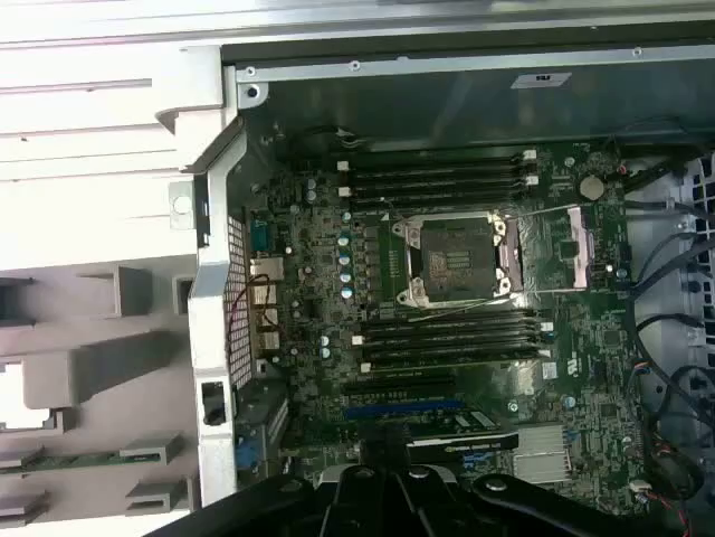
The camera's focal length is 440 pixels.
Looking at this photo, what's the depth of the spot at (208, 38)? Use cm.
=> Around 38.2cm.
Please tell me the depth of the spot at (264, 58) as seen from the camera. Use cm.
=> Its depth is about 21.0cm.
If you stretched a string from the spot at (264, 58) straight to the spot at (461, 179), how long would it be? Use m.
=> My estimate is 0.202m.
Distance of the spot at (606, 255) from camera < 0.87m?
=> yes
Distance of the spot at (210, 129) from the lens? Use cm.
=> Estimated at 21.1cm.
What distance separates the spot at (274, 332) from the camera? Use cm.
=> Approximately 34.0cm.
